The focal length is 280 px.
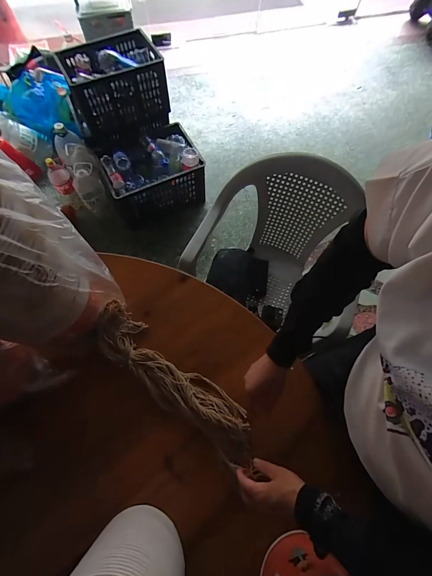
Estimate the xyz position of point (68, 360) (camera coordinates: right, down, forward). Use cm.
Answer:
(-30.2, 14.8, 56.7)

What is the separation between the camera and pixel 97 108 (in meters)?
1.330

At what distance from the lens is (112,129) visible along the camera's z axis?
1434 millimetres

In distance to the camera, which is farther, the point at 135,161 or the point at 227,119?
the point at 227,119

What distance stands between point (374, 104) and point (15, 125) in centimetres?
236.6

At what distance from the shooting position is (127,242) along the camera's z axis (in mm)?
1631

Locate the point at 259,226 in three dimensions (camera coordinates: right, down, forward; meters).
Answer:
(0.166, -0.233, 1.058)

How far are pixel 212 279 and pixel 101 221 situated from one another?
86.4 cm

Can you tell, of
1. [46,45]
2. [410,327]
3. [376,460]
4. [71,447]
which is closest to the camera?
[410,327]

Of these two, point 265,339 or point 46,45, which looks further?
point 46,45

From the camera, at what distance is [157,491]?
518 millimetres

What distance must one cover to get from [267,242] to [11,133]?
1541 millimetres

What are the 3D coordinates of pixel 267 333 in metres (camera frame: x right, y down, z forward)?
(0.121, 0.108, 0.650)

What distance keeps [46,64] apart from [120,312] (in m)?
1.855

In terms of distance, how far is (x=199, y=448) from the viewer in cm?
54.4

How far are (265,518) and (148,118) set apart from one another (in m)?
1.720

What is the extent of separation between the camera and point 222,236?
1.602 m

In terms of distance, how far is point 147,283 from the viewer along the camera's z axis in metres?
0.676

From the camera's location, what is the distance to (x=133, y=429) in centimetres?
54.4

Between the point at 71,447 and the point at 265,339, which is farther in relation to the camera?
the point at 265,339

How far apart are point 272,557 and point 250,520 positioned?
6.0 cm

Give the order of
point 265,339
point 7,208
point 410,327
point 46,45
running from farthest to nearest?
point 46,45
point 265,339
point 7,208
point 410,327

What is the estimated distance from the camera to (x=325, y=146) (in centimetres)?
191.5
